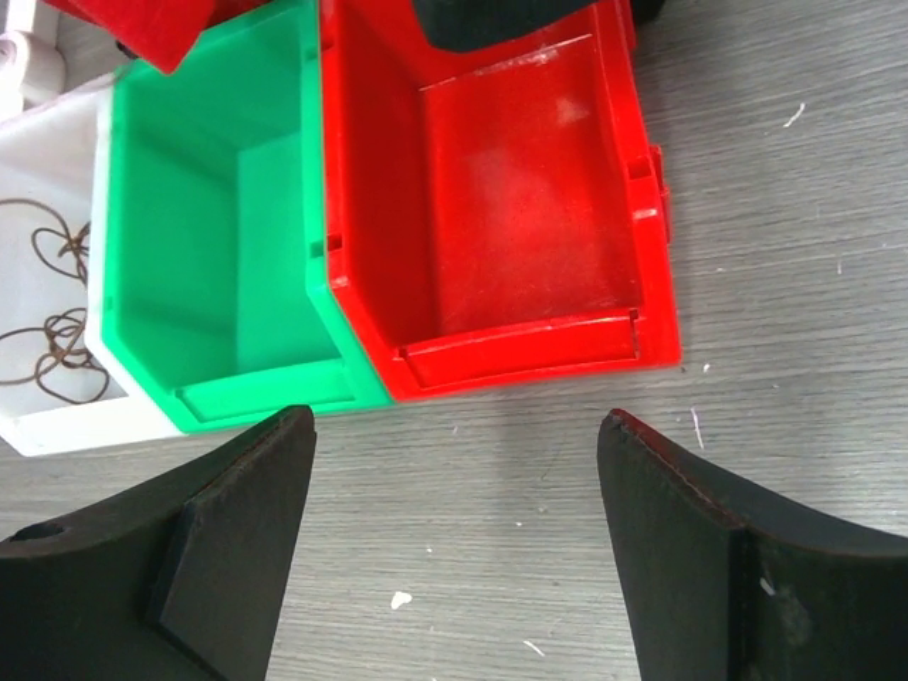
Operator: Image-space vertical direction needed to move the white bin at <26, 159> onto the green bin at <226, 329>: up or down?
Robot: Down.
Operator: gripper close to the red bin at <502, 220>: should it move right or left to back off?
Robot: Left.
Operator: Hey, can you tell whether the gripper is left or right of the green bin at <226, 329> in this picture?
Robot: Right.
